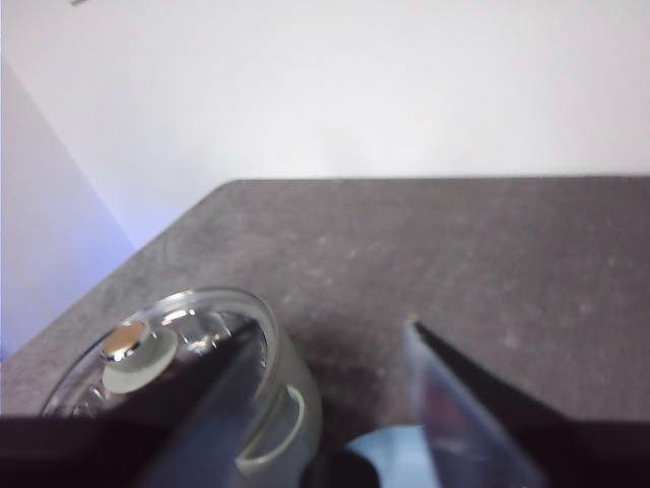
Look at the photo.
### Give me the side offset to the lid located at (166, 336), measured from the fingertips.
Looks like 0.150 metres left.

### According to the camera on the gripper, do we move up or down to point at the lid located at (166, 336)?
Down.

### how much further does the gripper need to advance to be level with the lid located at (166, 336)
0.241 metres ahead.

